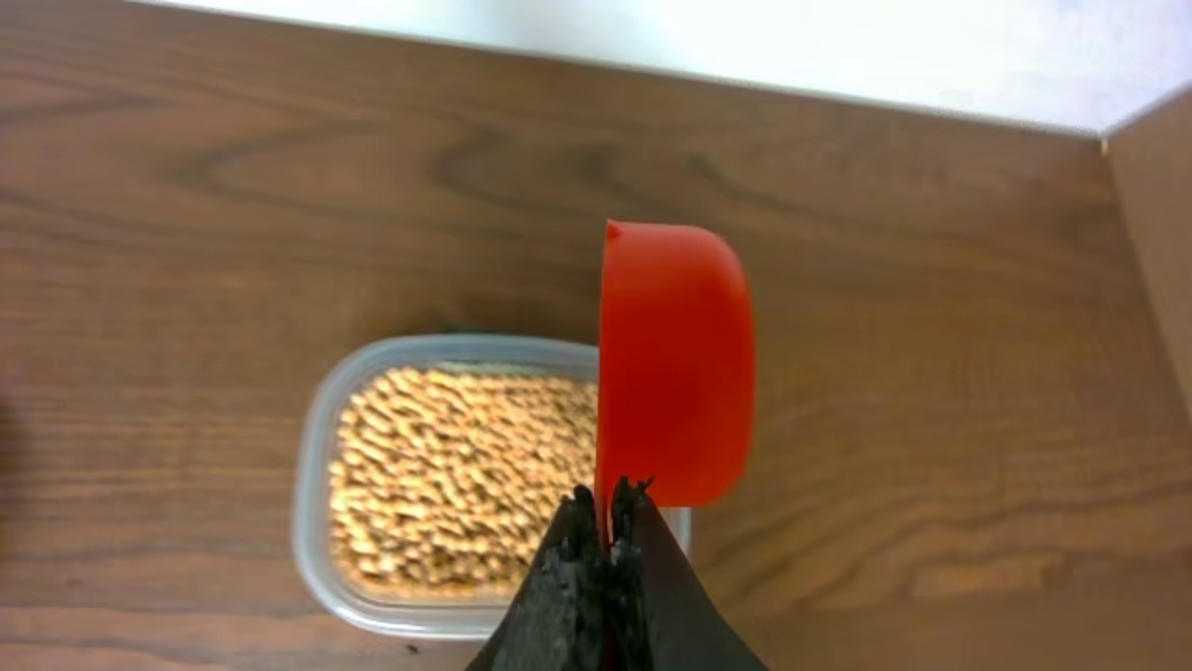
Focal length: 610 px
Input: Work out whether the bowl at pixel column 444, row 617 or the scoop at pixel column 677, row 317 is the more distant one. Reply in plain English.
Output: The bowl is further.
Input: If I drew a straight line from the scoop at pixel column 677, row 317 to the bowl at pixel column 444, row 617, how long would it be (inches)? Reply in plain English.
Output: 7.2 inches
Input: The length of the scoop at pixel column 677, row 317 is what (inches)? Reply in plain English.
Output: I'd say 2.2 inches.
